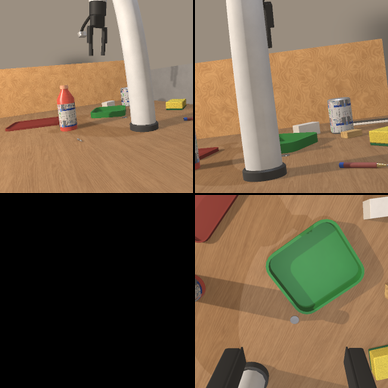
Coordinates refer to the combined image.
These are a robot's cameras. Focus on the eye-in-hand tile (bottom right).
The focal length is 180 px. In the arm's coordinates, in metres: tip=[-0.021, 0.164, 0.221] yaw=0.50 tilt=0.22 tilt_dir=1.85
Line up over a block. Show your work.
Block: pixel (387, 206)
Where the gripper would land: (296, 267)
Gap right in the image ~ 0.176 m
Gap up in the image ~ 0.127 m
Image right, in the arm's axes = (cos(yaw), sin(yaw)) = (cos(0.50), sin(0.50)) = (0.878, 0.479)
Image up, in the arm's axes = (-sin(yaw), cos(yaw)) = (-0.479, 0.878)
Move = gap right * image right + gap up * image up = 0.176 * (0.878, 0.479) + 0.127 * (-0.479, 0.878) = (0.094, 0.196) m
New position = tip + move = (-0.021, 0.164) + (0.094, 0.196) = (0.073, 0.360) m
Distance to move = sqrt(0.094**2 + 0.196**2) = 0.217 m
Lined up before the move (within 0.02 m)? 0.217 >= 0.02, so no
